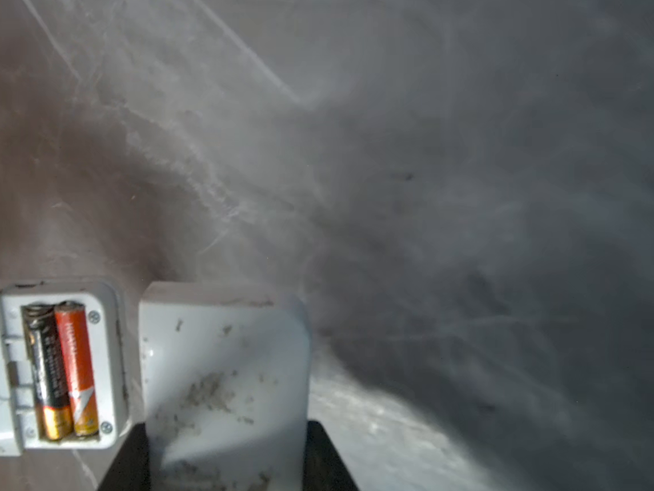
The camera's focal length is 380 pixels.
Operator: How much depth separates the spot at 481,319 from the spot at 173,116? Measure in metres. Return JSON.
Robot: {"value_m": 0.036}
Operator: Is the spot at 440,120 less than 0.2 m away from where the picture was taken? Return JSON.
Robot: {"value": true}
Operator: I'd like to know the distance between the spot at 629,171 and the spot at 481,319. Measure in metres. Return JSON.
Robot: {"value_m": 0.036}
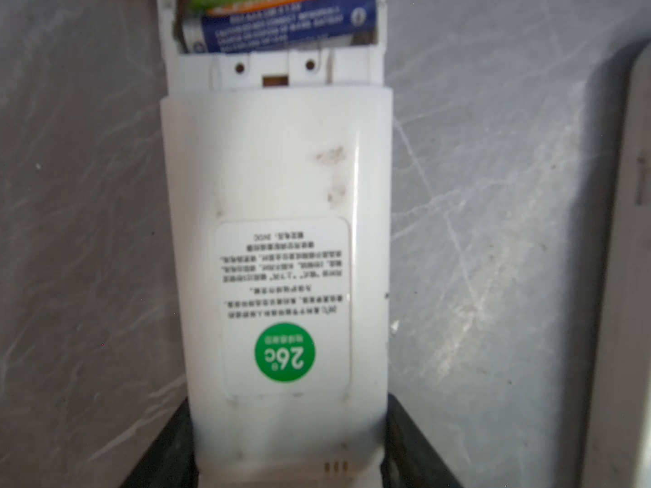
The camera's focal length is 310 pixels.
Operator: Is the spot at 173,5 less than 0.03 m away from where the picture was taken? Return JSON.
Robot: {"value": false}
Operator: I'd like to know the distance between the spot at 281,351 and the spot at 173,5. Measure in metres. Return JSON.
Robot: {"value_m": 0.078}
